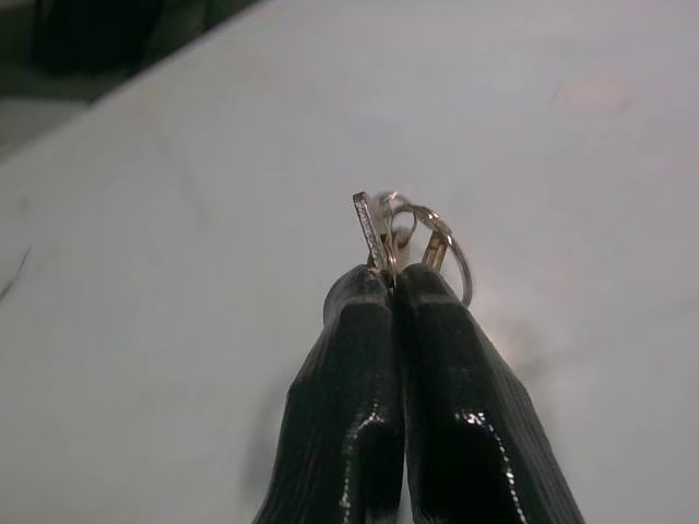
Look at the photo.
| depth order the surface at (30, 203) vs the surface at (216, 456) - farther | The surface at (30, 203). |
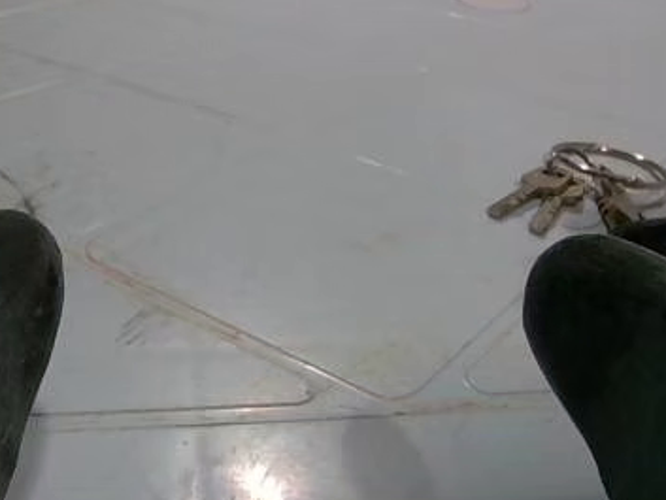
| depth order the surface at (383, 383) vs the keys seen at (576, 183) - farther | The keys seen at (576, 183). |
